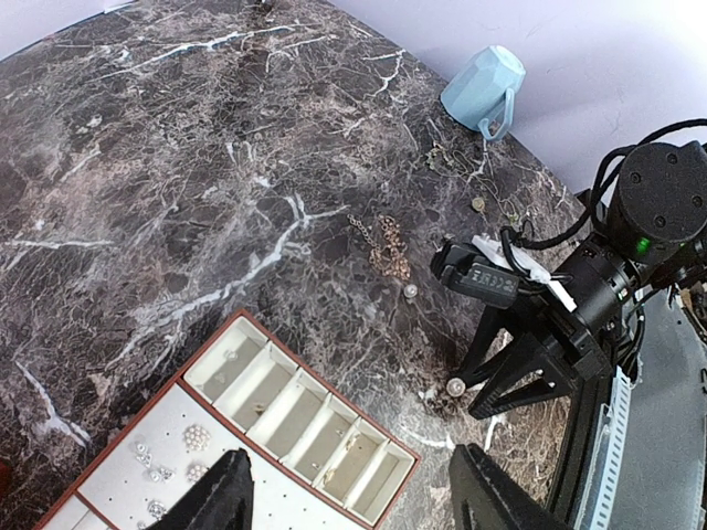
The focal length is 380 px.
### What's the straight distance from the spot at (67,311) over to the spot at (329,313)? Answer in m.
Roughly 0.185 metres.

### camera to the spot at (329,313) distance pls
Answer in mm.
Roughly 277 millimetres.

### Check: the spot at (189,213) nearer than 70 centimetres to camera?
Yes.

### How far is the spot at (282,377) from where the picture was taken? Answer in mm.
Roughly 220 millimetres.

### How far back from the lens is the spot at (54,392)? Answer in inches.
Roughly 6.9 inches.

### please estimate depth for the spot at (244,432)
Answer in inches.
Roughly 7.7 inches.

